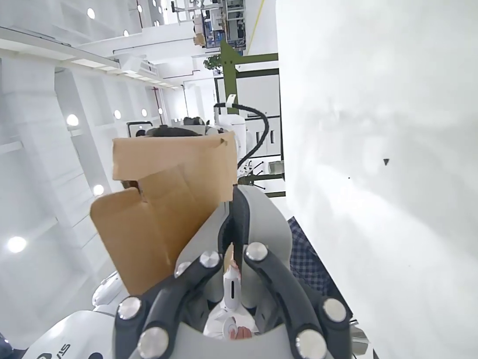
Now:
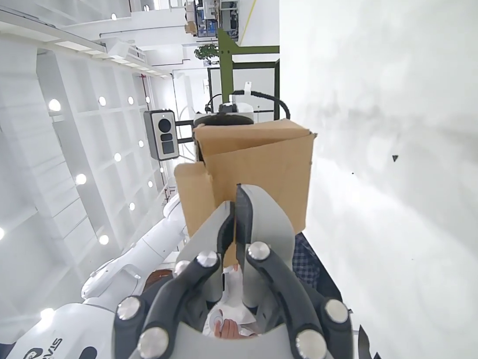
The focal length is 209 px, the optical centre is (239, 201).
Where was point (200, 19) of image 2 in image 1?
[208, 31]
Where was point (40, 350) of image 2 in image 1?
[49, 355]
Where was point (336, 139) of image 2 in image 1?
[333, 143]
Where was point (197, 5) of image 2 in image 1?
[205, 17]
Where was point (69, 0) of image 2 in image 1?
[83, 19]
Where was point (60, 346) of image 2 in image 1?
[68, 352]
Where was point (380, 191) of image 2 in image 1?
[376, 196]
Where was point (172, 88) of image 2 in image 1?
[183, 99]
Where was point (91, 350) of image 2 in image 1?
[97, 355]
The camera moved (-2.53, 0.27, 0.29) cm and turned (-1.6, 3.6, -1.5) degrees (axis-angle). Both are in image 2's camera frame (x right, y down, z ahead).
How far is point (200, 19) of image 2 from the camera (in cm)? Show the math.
In image 1: (208, 31)
Lens distortion: too large to triangulate
Depth ≈ 435.4 cm
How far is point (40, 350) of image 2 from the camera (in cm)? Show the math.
In image 1: (49, 355)
Lens distortion: too large to triangulate
Depth ≈ 29.8 cm
